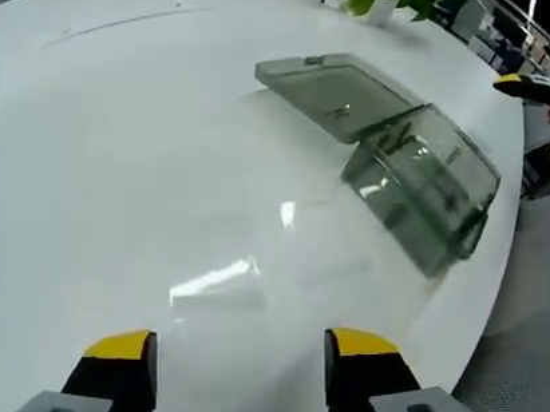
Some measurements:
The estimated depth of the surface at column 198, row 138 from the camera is 8 inches.
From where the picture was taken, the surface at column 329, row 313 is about 6 inches away.
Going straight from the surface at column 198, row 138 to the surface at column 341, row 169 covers 5 inches.
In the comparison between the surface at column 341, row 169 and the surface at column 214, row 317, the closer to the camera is the surface at column 214, row 317.
